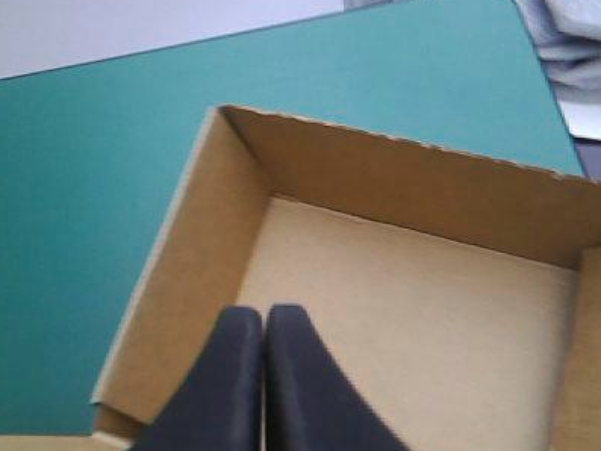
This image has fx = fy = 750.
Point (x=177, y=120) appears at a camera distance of 56.2 cm.
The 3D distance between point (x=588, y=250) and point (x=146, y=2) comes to 140.5 cm.
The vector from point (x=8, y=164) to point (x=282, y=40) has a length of 23.4 cm.
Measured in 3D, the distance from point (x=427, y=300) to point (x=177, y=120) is 23.0 cm.
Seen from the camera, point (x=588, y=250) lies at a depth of 44.1 cm.
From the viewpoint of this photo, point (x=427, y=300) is 47.6 cm away.
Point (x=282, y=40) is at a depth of 58.3 cm.
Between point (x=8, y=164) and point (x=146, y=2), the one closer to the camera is point (x=8, y=164).
